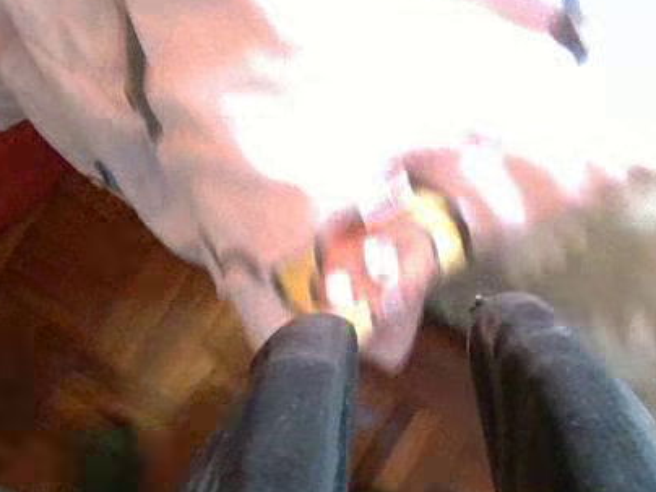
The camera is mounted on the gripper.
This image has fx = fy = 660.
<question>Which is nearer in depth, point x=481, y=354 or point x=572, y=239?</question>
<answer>point x=481, y=354</answer>
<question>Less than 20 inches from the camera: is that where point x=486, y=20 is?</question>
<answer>yep</answer>
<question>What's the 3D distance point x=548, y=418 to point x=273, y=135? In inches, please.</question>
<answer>6.9 inches</answer>
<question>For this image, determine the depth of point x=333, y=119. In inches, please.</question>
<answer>8.8 inches</answer>
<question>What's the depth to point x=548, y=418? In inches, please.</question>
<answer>2.6 inches</answer>
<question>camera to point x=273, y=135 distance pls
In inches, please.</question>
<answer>8.9 inches</answer>
